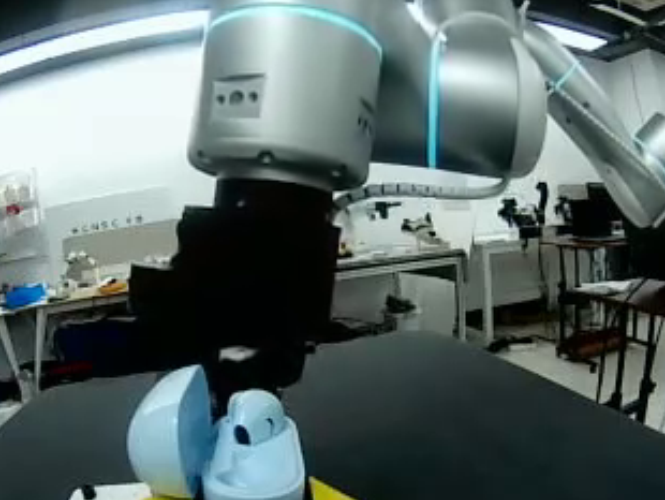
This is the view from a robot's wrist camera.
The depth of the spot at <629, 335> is 2.7 meters.
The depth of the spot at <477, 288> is 3.3 meters.
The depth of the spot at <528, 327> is 3.4 meters.
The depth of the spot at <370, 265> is 2.4 meters.
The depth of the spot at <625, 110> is 4.0 meters.
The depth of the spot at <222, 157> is 0.2 meters.
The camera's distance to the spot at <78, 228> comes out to 2.8 meters.
